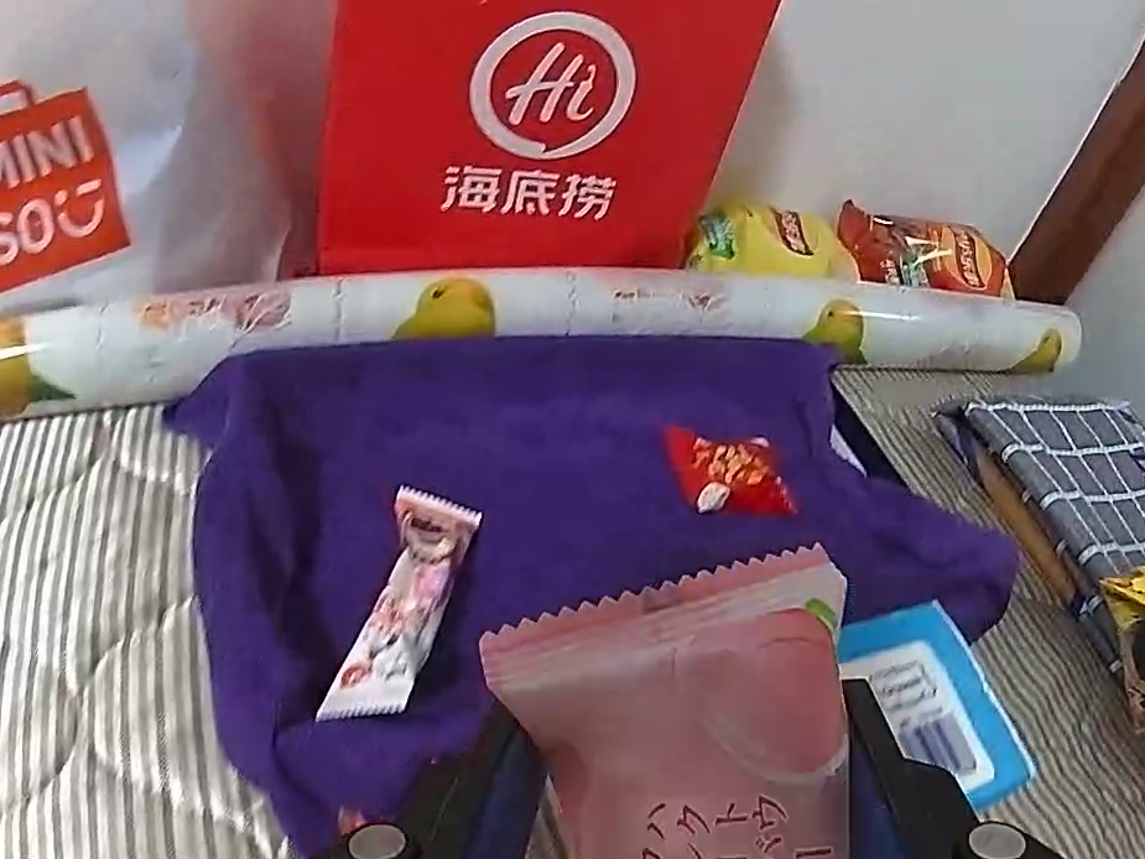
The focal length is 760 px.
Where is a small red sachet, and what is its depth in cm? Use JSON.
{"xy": [729, 472], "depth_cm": 37.9}
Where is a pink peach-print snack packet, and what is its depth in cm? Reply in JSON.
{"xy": [698, 797], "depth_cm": 11.3}
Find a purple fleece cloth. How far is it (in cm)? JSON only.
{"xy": [550, 438], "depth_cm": 38.6}
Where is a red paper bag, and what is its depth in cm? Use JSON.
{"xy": [550, 67], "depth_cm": 32.9}
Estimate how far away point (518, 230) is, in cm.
40.2
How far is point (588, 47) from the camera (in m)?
0.327
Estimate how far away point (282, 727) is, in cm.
21.1
